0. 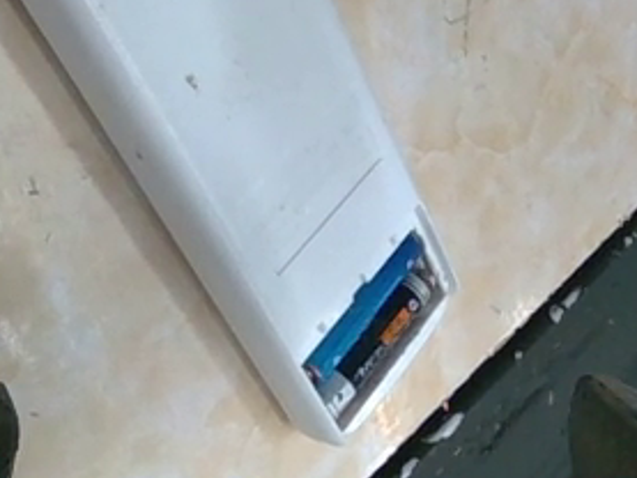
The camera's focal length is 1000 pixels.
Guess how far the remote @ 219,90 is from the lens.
180 mm.
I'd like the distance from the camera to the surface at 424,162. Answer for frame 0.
252 mm.
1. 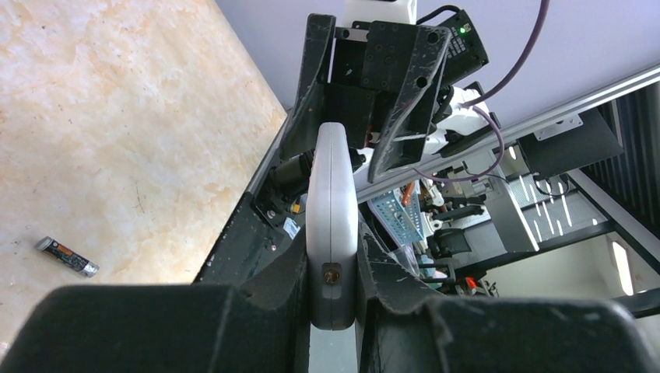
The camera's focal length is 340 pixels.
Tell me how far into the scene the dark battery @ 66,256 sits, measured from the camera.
240 mm.
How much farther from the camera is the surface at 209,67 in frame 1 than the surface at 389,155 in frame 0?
326 mm.
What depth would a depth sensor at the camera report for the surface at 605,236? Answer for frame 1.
4149 mm.
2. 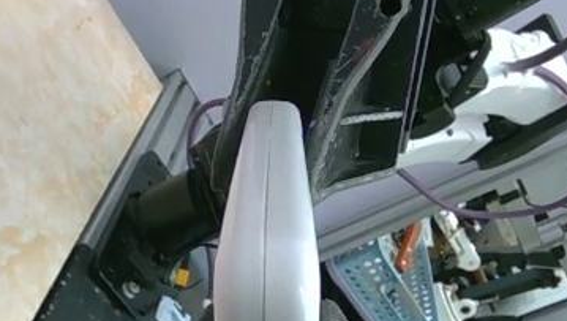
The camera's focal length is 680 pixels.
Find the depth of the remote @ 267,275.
103 mm.
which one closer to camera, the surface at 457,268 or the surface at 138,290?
The surface at 138,290.
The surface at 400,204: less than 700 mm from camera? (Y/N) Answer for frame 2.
N.
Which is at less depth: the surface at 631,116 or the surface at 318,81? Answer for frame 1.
The surface at 318,81.
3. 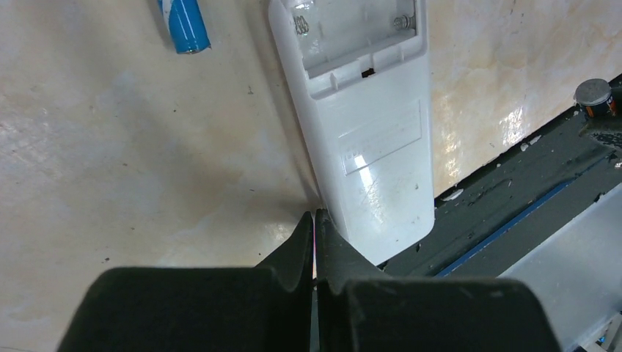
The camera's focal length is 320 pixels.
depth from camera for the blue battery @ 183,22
87 mm.
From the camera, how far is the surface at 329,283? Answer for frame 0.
208 mm.
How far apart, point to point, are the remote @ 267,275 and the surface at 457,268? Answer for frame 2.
1404 mm.
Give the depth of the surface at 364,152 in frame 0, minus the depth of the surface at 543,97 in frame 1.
-568 mm.
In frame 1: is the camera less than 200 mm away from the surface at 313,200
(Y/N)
Y.
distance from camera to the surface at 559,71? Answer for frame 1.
741 mm.
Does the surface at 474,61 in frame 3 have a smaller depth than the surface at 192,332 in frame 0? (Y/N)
Y.
